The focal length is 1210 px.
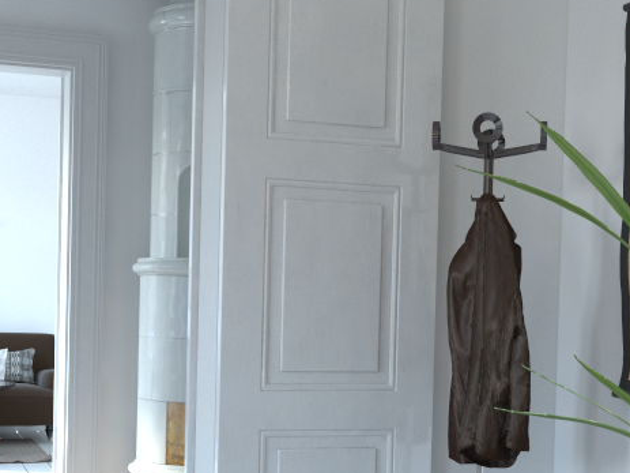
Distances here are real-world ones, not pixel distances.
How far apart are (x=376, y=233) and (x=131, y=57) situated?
10.8 ft

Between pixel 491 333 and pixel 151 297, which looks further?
pixel 151 297

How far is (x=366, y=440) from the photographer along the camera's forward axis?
353 centimetres

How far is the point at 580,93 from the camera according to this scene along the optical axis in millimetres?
3816

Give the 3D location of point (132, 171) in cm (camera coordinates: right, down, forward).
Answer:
(-97, -34, 648)

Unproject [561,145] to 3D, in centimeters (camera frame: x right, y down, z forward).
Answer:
(50, -18, 247)

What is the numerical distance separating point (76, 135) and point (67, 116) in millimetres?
165

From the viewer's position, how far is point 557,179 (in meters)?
3.88

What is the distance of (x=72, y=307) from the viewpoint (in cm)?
629

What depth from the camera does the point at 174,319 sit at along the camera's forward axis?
5.97m

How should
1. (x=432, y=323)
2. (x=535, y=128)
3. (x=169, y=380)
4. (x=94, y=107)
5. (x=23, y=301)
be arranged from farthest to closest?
1. (x=23, y=301)
2. (x=94, y=107)
3. (x=169, y=380)
4. (x=535, y=128)
5. (x=432, y=323)

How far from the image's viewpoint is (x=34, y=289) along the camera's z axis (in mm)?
10172

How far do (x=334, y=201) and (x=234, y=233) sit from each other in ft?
1.05

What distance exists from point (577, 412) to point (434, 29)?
49.1 inches

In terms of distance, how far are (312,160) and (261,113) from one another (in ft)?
0.64

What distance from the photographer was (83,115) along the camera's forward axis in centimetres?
635

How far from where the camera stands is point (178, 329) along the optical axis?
5956 millimetres

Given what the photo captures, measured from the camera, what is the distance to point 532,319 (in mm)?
3825

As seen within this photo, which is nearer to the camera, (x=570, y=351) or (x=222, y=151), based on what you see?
(x=222, y=151)

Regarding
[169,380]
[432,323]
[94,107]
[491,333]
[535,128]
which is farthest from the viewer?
[94,107]

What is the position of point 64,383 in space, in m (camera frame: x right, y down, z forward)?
(-1.31, 0.77, 6.29)

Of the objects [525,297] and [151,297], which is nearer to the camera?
[525,297]

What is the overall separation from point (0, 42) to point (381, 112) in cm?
325
